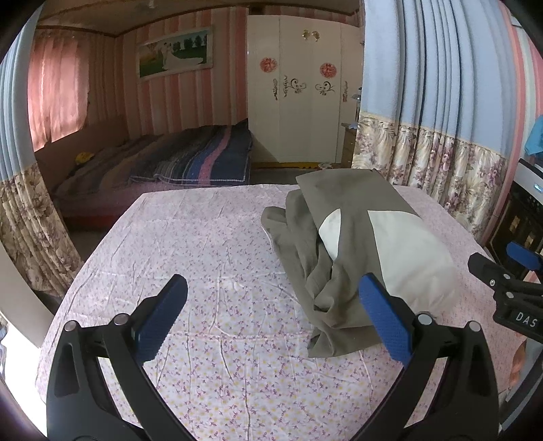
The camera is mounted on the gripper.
Depth-wise, the flowered cloth seen at (210, 258) or the point at (182, 344): which comes first? Answer: the point at (182, 344)
Need the farther of the point at (319, 350) and the garment seen at (343, 244) from the camera. Answer: the garment seen at (343, 244)
Nearer to camera: the point at (313, 372), or the point at (181, 236)? Answer: the point at (313, 372)
What's the camera's distance to the point at (377, 152)? Answer: about 0.622 m
